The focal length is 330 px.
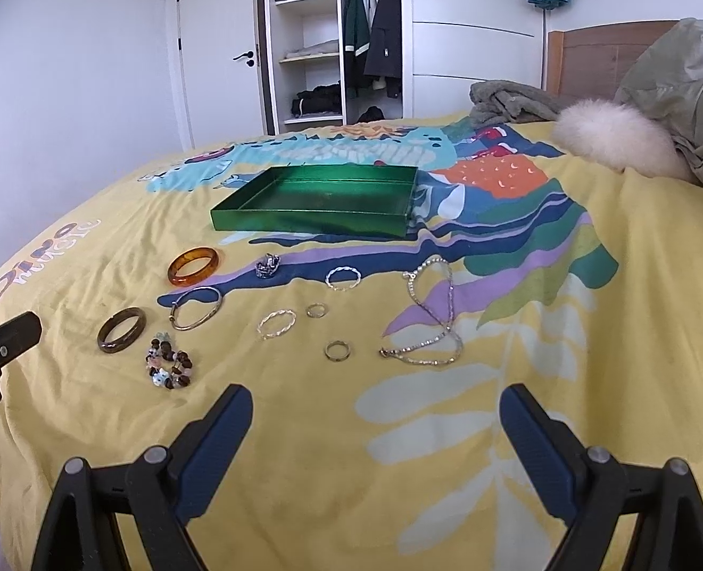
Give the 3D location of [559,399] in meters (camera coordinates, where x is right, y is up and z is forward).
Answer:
(0.135, -0.075, 0.173)

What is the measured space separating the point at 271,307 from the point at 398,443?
191mm

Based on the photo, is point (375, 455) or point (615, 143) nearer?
point (375, 455)

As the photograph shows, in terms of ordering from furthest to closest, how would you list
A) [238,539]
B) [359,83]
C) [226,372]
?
[359,83] > [226,372] > [238,539]

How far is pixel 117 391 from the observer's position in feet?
0.81

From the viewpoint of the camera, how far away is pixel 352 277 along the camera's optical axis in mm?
357

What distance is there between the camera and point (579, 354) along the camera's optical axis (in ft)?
0.64

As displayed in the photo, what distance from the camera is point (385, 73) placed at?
1410 mm

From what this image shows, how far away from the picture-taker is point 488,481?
0.524 feet

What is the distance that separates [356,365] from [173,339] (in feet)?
0.65

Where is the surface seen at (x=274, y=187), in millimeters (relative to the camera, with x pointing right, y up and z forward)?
(-153, 193, 613)

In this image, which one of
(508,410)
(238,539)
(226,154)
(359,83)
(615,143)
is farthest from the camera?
(359,83)

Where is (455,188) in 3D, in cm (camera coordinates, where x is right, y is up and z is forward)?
(16.1, 15.3, 47.9)

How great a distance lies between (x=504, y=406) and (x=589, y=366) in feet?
0.49

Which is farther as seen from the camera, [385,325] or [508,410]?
[385,325]

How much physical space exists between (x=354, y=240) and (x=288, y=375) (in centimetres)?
22.0

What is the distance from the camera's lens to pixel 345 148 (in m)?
0.80

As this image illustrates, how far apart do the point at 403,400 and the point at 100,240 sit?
672mm

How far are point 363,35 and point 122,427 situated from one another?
186.7 centimetres

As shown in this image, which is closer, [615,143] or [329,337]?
[329,337]

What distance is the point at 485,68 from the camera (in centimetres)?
127.0

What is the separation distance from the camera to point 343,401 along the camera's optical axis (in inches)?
8.95

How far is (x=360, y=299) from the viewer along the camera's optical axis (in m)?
0.33
